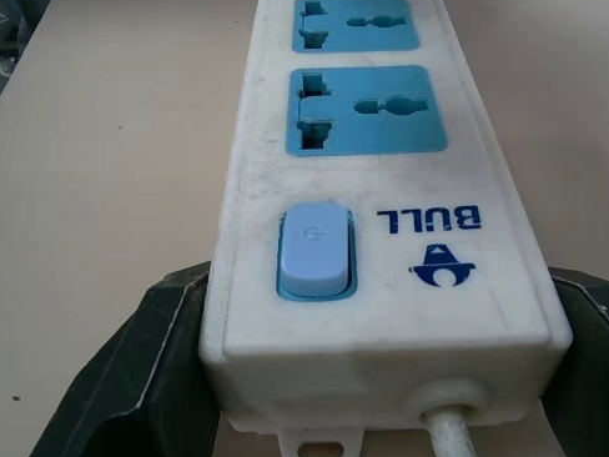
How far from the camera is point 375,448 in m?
0.10

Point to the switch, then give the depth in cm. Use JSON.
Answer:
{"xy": [315, 252], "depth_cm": 7.6}

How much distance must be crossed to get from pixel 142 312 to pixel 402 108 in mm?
69

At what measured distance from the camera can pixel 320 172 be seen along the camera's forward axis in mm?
92

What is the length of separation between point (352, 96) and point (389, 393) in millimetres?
63

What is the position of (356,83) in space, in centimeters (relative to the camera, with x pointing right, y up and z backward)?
(1.2, 3.3, -11.1)

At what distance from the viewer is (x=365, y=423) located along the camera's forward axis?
0.268 feet

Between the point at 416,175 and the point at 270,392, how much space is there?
0.05 metres

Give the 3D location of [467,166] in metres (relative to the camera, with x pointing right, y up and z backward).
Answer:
(0.030, 0.012, -0.090)

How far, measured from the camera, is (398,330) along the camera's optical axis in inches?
2.70

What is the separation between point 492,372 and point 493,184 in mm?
34

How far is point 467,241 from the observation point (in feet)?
0.26

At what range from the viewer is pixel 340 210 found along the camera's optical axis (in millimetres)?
82

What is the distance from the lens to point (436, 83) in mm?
110

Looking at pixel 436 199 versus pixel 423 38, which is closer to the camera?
pixel 436 199

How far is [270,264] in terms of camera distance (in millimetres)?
78

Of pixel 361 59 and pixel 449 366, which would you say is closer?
pixel 449 366

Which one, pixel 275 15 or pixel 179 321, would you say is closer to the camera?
pixel 179 321
